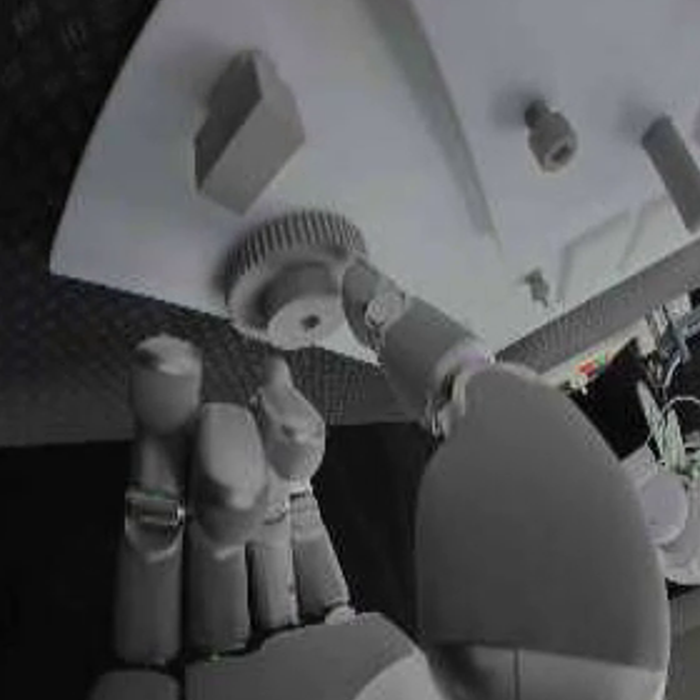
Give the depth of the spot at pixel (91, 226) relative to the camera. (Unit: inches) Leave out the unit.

3.2

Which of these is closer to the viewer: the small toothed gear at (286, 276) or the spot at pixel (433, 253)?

small toothed gear at (286, 276)

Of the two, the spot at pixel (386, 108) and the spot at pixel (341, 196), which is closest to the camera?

spot at pixel (386, 108)

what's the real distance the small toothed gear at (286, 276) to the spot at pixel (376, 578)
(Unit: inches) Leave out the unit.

30.5

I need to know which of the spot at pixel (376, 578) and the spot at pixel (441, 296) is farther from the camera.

spot at pixel (376, 578)

